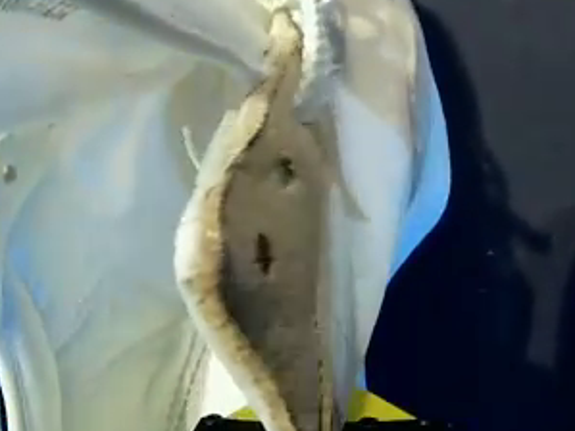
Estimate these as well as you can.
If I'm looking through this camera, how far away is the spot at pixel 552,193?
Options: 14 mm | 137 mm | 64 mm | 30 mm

137 mm

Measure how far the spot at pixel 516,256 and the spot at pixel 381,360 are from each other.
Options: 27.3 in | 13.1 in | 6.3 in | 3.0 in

3.0 in

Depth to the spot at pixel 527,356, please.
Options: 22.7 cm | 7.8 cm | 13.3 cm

13.3 cm

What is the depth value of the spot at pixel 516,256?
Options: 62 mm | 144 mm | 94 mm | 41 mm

144 mm

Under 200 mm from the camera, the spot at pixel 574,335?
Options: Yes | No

Yes

